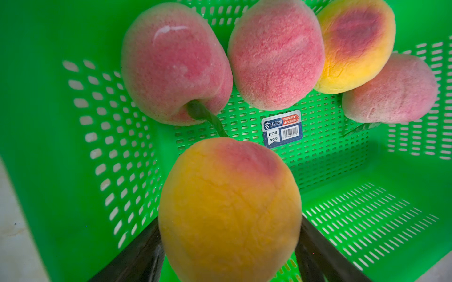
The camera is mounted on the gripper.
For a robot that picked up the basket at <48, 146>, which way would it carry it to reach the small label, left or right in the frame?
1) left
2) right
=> 2
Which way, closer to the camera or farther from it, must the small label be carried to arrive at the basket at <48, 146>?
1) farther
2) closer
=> 2
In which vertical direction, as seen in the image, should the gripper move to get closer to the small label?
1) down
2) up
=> 2
